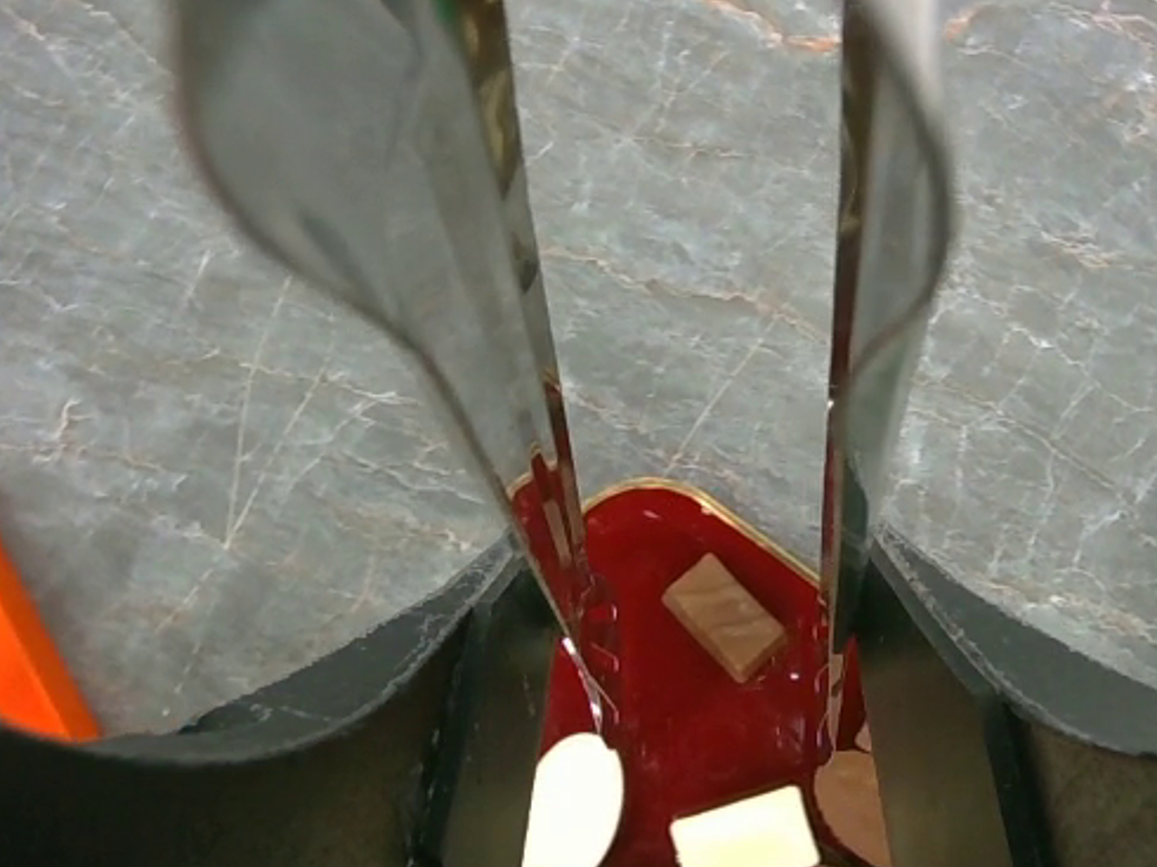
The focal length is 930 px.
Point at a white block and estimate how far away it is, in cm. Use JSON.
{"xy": [737, 846], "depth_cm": 24.7}
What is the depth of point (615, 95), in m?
0.351
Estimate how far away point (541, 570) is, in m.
0.135
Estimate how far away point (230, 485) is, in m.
0.297
